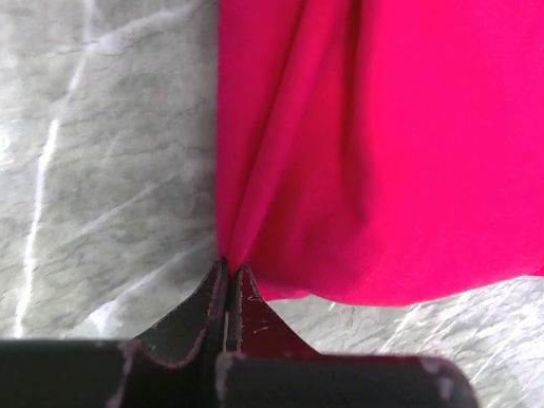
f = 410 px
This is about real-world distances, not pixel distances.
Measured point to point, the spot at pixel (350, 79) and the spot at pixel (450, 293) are 12.4 centimeters apart.
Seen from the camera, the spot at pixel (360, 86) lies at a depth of 13.2 centimeters.
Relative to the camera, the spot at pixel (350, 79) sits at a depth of 13.3 centimeters.
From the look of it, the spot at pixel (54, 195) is 12.0 centimeters from the camera.
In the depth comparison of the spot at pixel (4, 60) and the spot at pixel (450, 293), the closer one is the spot at pixel (4, 60).
